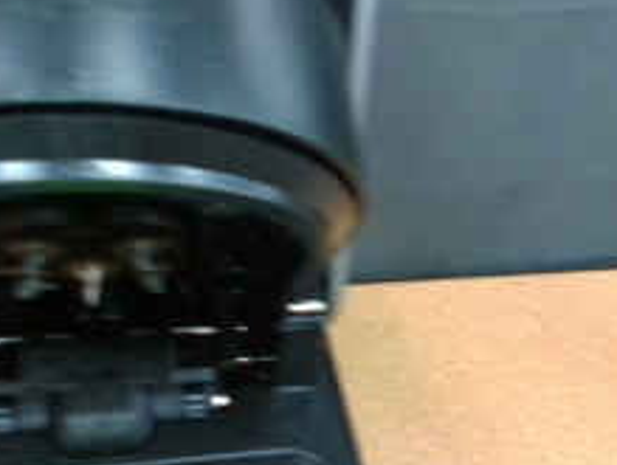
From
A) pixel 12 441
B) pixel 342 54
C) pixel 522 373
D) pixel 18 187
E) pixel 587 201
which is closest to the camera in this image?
pixel 18 187

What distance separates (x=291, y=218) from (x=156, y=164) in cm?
2.8

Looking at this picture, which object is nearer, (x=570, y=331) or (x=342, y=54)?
(x=342, y=54)

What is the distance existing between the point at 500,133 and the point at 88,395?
45.7 centimetres

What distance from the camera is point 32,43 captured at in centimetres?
11.7

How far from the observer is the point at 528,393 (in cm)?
57.6

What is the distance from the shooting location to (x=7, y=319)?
218mm

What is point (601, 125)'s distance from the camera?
0.625 metres

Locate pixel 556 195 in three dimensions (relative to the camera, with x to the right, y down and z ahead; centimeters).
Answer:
(18.6, -2.7, 65.1)

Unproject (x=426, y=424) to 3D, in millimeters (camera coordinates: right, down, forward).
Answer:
(75, 122, 545)

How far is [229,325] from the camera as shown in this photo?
0.724 feet

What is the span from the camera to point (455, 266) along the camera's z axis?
0.662 meters

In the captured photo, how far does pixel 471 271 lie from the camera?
66.8 centimetres

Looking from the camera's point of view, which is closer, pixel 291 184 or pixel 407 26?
pixel 291 184

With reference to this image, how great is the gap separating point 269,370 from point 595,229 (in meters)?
0.523

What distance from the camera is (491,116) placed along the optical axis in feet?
1.934

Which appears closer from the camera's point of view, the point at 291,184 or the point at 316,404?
the point at 291,184

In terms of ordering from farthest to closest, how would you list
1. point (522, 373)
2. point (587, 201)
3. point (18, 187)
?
1. point (587, 201)
2. point (522, 373)
3. point (18, 187)

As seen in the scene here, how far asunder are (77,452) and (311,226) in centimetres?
8.5

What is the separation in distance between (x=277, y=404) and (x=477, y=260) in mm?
476

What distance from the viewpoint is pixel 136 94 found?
0.389 feet

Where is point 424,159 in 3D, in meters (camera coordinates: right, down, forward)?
(0.079, -0.050, 0.595)

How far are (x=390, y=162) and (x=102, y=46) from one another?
479 mm
